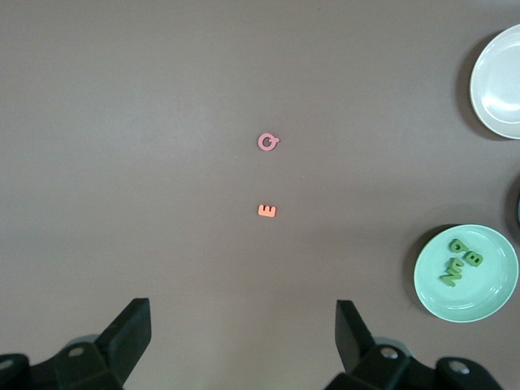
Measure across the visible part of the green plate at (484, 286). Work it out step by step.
Real size ≈ 19.7 cm
Edge pixels: (466, 225), (466, 322)
Size in pixels = 322 - 225 = 97 px
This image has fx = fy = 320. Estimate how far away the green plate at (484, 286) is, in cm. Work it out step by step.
Depth = focal length * real size / size in pixels = 320 * 19.7 / 97 = 65.0 cm
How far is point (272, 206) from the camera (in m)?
0.619
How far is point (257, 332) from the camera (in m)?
0.660
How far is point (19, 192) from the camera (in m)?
0.629
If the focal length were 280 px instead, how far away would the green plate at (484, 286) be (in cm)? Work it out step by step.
Depth = focal length * real size / size in pixels = 280 * 19.7 / 97 = 56.9 cm
